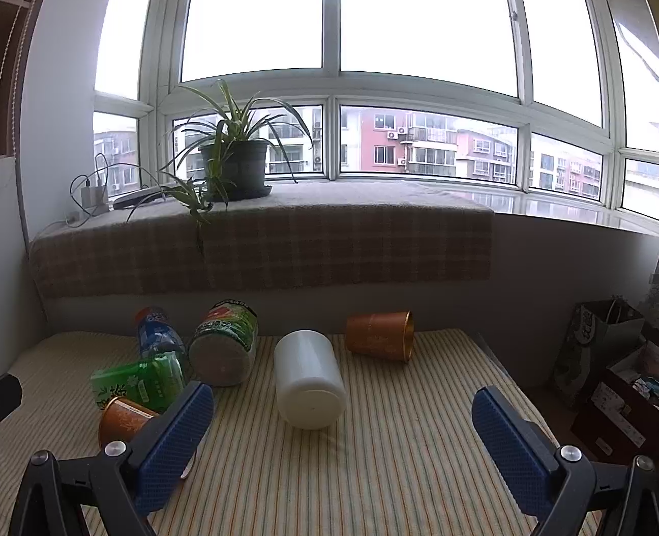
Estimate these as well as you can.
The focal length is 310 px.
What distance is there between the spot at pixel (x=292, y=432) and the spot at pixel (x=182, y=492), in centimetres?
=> About 13.6 cm
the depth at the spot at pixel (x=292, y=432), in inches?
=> About 11.8 in
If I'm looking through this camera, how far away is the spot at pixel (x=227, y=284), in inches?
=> About 19.8 in
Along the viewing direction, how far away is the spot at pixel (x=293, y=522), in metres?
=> About 0.196 m
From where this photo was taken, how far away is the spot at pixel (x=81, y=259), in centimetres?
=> About 46.6 cm
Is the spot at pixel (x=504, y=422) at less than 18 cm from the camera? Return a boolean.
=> True
